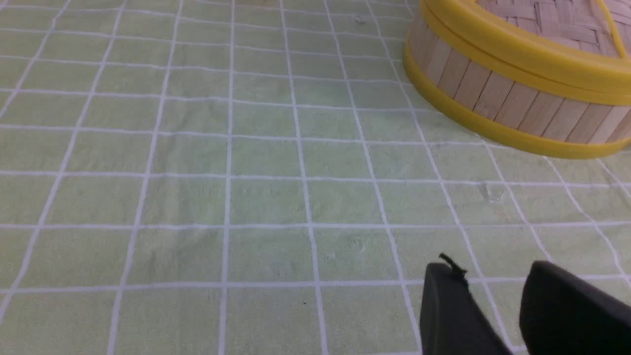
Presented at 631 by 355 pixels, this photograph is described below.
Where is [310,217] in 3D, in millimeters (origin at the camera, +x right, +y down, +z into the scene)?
(-4, 21, 265)

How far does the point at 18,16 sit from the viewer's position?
14.32 inches

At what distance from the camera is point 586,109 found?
0.317m

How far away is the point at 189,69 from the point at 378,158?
0.542 ft

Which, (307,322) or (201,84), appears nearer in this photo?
(307,322)

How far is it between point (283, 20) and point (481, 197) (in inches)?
10.11

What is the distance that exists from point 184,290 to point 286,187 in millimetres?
90

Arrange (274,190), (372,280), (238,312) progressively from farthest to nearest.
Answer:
(274,190)
(372,280)
(238,312)

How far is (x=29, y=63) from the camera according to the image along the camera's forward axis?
322 mm

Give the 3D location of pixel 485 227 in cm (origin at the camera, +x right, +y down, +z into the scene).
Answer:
(10.7, 2.8, 28.4)

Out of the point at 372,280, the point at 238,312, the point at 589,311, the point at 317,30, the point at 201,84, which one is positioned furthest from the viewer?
the point at 317,30

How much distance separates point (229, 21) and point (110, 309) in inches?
11.57

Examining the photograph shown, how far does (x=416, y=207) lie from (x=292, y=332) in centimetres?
11.8

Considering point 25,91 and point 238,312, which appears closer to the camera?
point 238,312

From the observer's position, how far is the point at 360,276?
0.242 metres

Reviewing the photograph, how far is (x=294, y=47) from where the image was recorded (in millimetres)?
400

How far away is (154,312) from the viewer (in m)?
0.210

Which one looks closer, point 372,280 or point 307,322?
point 307,322

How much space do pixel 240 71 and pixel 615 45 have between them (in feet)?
0.914

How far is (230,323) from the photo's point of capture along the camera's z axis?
212 mm

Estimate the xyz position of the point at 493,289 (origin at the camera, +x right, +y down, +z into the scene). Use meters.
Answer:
(0.098, 0.060, 0.251)

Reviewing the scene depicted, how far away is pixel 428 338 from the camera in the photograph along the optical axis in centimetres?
10.5

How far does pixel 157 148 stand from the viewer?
0.933ft
